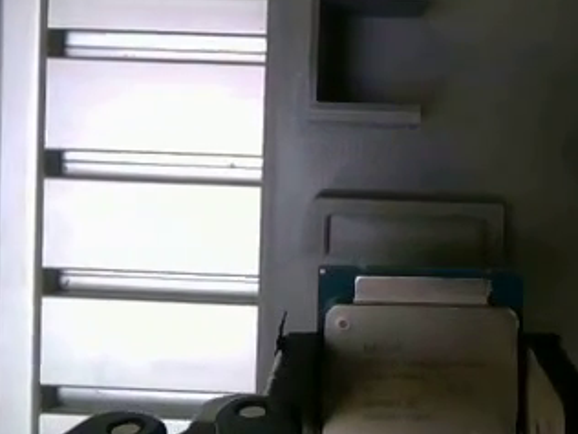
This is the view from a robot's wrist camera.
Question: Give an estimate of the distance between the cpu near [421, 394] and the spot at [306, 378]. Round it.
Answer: 3 cm

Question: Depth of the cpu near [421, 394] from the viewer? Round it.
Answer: 16 cm

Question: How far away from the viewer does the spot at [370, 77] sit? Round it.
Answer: 22 cm

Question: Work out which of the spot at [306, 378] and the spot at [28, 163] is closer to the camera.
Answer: the spot at [306, 378]

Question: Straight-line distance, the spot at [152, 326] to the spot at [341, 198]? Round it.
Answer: 8 cm

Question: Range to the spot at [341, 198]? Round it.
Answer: 22 cm

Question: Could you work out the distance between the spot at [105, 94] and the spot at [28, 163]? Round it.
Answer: 3 cm

